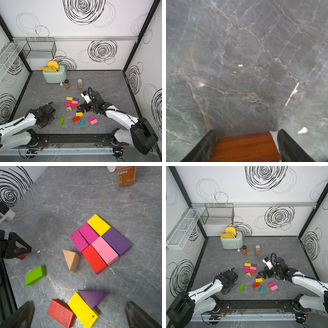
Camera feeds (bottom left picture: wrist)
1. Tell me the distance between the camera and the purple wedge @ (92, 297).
173 mm.
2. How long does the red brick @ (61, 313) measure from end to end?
62 mm.
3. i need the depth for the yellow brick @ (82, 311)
185 mm.
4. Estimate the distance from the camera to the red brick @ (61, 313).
200 mm.
